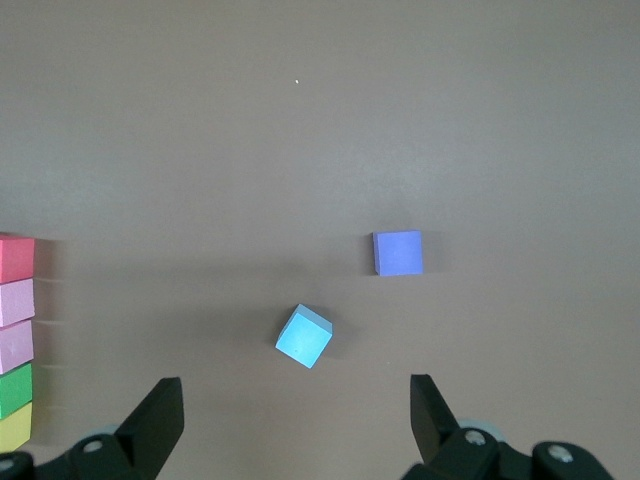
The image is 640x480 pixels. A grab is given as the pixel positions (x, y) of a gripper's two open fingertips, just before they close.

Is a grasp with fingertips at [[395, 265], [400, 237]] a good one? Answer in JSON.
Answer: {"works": false, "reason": "too_narrow"}

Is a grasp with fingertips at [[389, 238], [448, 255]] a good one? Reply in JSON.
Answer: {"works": false, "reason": "finger_hits_object"}

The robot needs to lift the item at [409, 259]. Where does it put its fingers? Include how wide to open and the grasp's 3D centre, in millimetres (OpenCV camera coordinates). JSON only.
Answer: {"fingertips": [[368, 253], [423, 250]], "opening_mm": 80, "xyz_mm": [107, 15, 561]}

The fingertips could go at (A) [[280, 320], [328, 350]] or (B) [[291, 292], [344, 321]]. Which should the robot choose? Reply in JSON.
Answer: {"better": "A", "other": "slips"}

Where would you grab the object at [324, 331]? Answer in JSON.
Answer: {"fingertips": [[281, 319], [328, 348]]}

